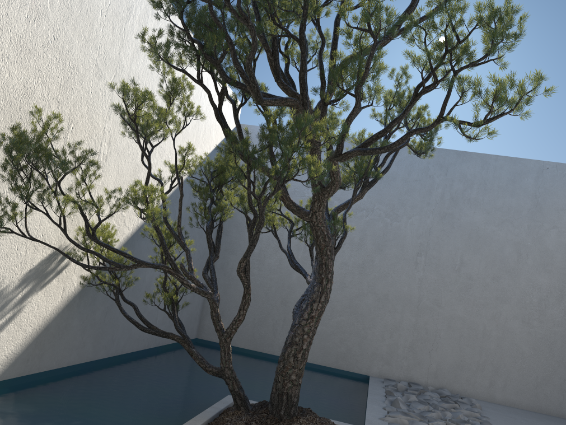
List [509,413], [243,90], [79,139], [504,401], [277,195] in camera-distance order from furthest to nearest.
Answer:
1. [504,401]
2. [509,413]
3. [79,139]
4. [277,195]
5. [243,90]

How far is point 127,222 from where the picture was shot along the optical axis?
13.3ft

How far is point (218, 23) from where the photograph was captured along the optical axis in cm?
229

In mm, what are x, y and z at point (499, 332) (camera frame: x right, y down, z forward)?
(2394, 1326, 5409)

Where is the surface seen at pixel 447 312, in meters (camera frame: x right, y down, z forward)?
(1.86, 1.13, 5.54)

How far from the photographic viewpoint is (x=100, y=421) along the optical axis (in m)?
2.63

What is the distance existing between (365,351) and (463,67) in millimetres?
4171

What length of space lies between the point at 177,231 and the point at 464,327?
3.74 metres

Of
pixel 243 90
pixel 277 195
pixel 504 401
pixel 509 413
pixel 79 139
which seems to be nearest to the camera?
pixel 243 90

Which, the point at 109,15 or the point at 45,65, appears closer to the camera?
the point at 45,65

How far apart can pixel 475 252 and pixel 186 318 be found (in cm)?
338

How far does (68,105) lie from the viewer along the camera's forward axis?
10.4 feet

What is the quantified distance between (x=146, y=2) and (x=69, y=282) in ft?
7.18

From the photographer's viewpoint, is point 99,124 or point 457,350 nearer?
point 99,124

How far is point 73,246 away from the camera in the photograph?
11.2 ft

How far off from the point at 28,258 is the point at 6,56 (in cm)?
114

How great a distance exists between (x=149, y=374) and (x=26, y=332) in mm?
1162

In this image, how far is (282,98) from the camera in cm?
260

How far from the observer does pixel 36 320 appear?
10.2 ft

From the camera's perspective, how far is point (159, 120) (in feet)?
10.0

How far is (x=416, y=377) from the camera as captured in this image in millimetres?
5481

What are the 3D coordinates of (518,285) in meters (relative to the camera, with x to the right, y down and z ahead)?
(2.61, 0.81, 5.46)

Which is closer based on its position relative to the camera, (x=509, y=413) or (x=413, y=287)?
(x=509, y=413)
